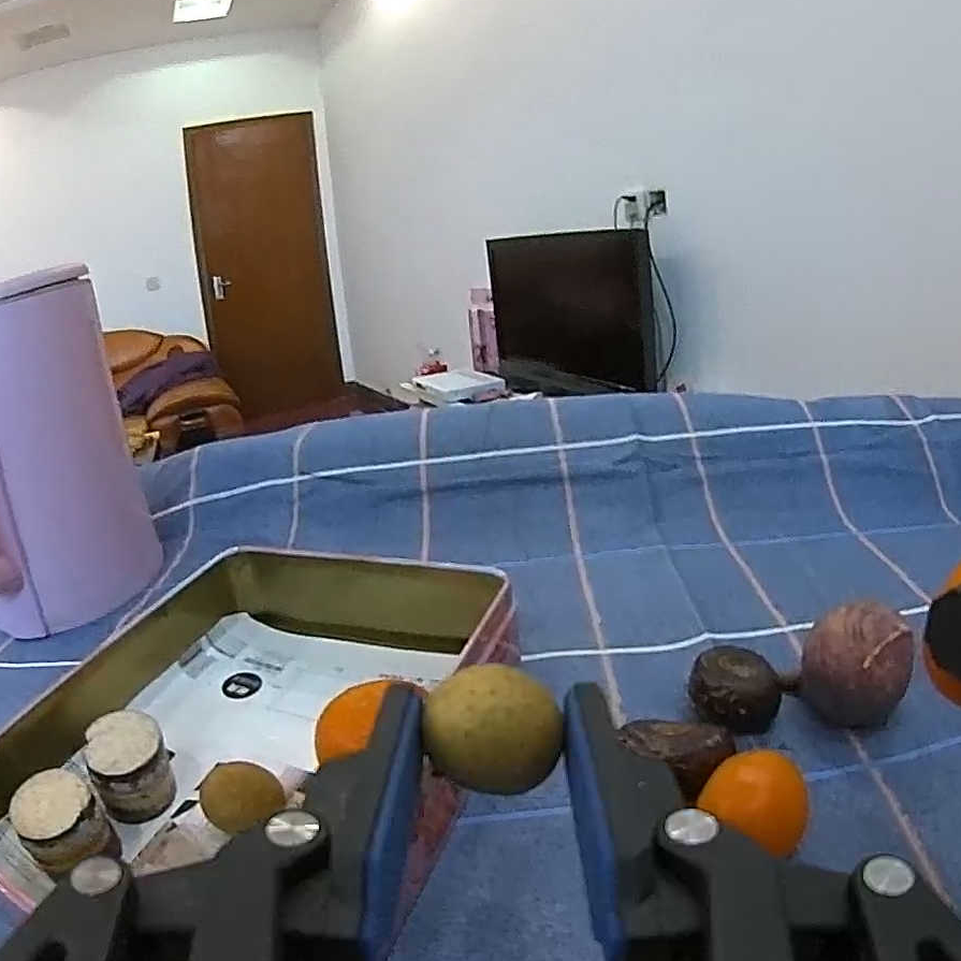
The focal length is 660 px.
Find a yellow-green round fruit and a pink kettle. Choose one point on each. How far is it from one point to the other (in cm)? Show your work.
Yellow-green round fruit: at (490, 722), depth ≈ 10.9 cm
Pink kettle: at (30, 513), depth ≈ 31.4 cm
Difference across the image ≈ 27.2 cm
Depth difference = 31.4 - 10.9 = 20.5 cm
Straight-line distance = √(difference across the image² + depth difference²) = √(27.2² + 20.5²) = 34.1 cm
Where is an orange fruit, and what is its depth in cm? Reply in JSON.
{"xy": [758, 789], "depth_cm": 16.9}
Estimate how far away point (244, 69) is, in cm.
329.9
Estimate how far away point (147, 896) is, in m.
0.066
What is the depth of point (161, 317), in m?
3.610
